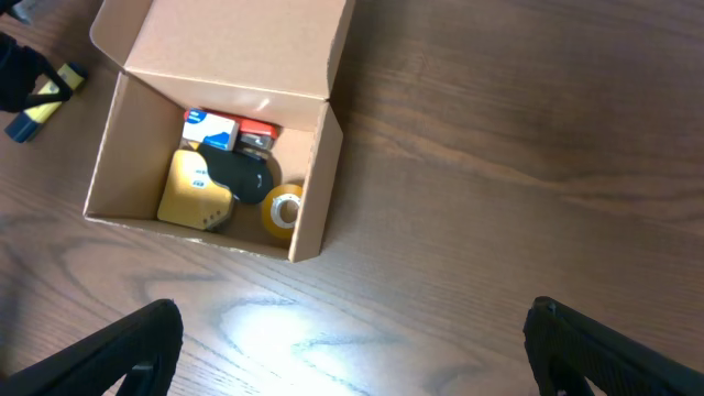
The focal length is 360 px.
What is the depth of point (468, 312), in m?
0.351
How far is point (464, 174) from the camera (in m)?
0.367
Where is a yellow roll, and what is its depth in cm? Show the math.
Location: (287, 193)
Edge pixels: (273, 235), (286, 185)
Apparent size = √((286 − 273)² + (235 − 185)²) = 52 px
True size ≈ 5.3 cm
Distance = focal length × true size / apparent size = 360 × 5.3 / 52 = 36.7 cm
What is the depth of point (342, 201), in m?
0.379
